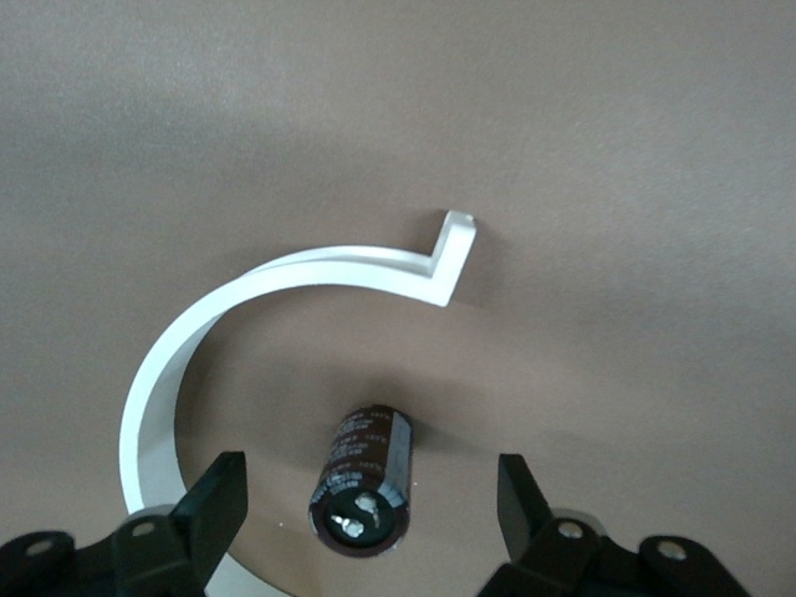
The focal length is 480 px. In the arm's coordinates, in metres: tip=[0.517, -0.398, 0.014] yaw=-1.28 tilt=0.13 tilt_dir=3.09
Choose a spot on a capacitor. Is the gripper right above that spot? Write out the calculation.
Capacitor: pixel (361, 498)
Going straight down, the gripper lands at: (371, 486)
Gap right in the picture ≈ -0.001 m
Gap up in the picture ≈ 0.012 m (as if seen from straight overhead; perspective puts the point's pixel below the landing spot)
Picture right, in the arm's axes = (cos(yaw), sin(yaw)) = (cos(-1.28), sin(-1.28)) = (0.287, -0.958)
Picture up, in the arm's axes = (-sin(yaw), cos(yaw)) = (0.958, 0.287)
Move = gap right * picture right + gap up * picture up = -0.001 * (0.287, -0.958) + 0.012 * (0.958, 0.287) = (0.011, 0.004) m
New position = tip + move = (0.517, -0.398) + (0.011, 0.004) = (0.528, -0.394) m
Distance to move = sqrt(0.011^2 + 0.004^2) = 0.012 m
Lined up (within 0.02 m)? 0.012 < 0.02, so yes
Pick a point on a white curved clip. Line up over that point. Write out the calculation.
White curved clip: pixel (427, 279)
Going straight down, the gripper lands at: (371, 486)
Gap right in the picture ≈ 0.019 m
Gap up in the picture ≈ 0.073 m
Picture right, in the arm's axes = (cos(yaw), sin(yaw)) = (cos(-1.28), sin(-1.28)) = (0.287, -0.958)
Picture up, in the arm's axes = (-sin(yaw), cos(yaw)) = (0.958, 0.287)
Move = gap right * picture right + gap up * picture up = 0.019 * (0.287, -0.958) + 0.073 * (0.958, 0.287) = (0.075, 0.003) m
New position = tip + move = (0.517, -0.398) + (0.075, 0.003) = (0.592, -0.395) m
Distance to move = sqrt(0.075^2 + 0.003^2) = 0.075 m
Lined up before moving (within 0.02 m)? 0.075 >= 0.02, so no
